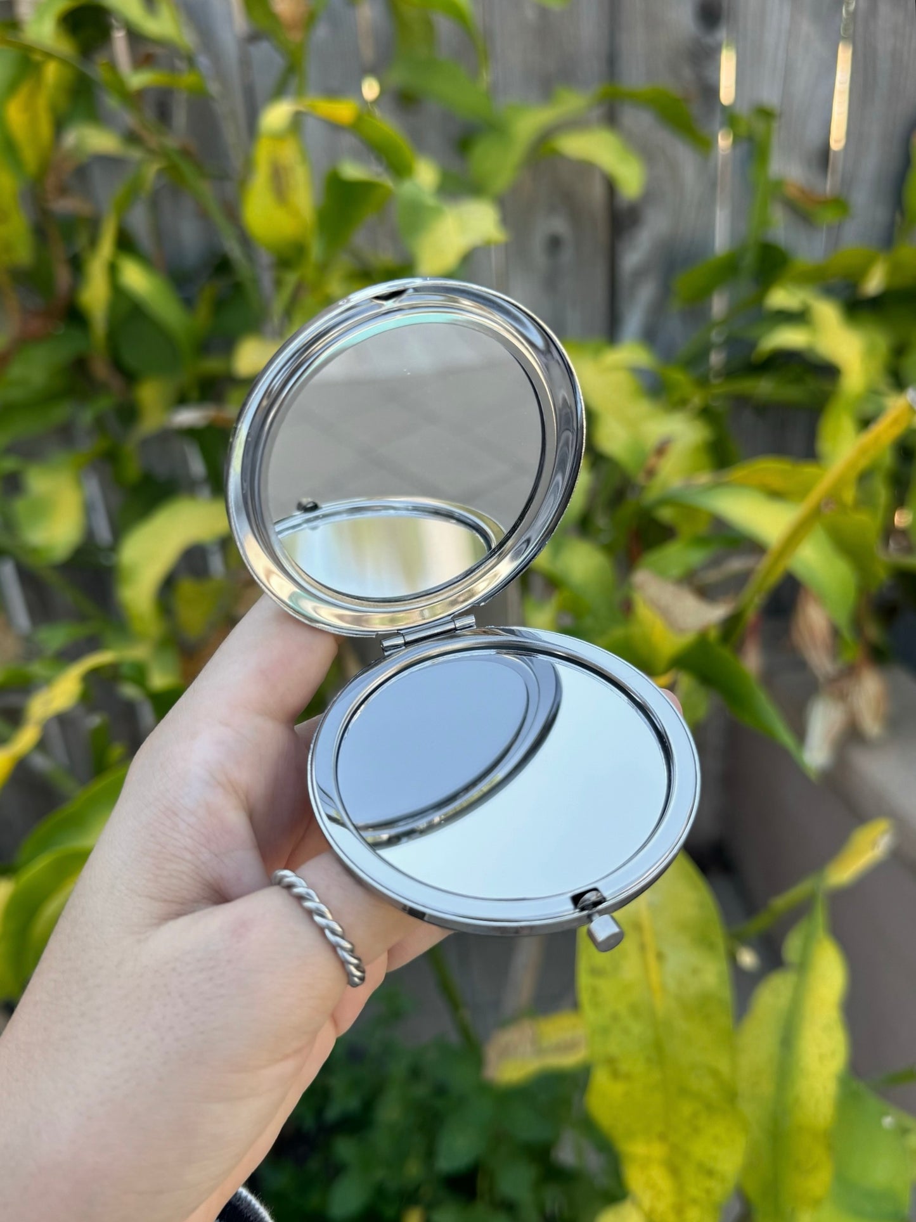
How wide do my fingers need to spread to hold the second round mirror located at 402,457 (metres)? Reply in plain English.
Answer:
Approximately 0.058 m.
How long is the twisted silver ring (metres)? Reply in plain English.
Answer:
I'd guess 0.020 m.
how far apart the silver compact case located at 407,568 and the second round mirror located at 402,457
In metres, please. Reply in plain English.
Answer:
Straight line: 0.022 m.
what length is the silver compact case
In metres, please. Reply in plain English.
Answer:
Roughly 0.120 m at its longest.
